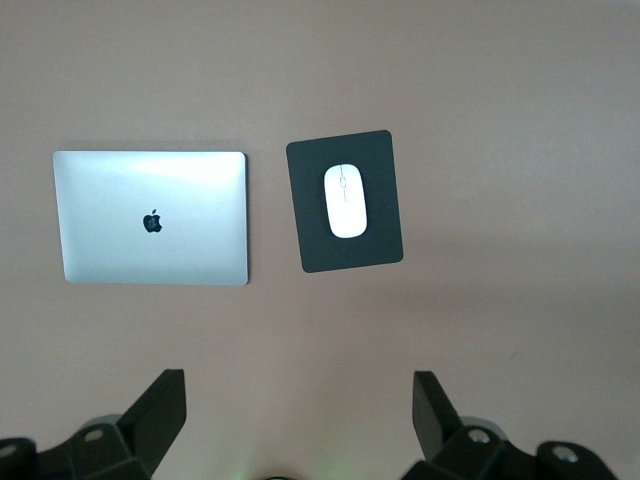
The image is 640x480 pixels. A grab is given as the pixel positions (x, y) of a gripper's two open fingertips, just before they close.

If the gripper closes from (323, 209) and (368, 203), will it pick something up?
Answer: Yes

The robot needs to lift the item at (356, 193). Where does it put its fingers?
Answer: [[320, 204], [369, 197]]

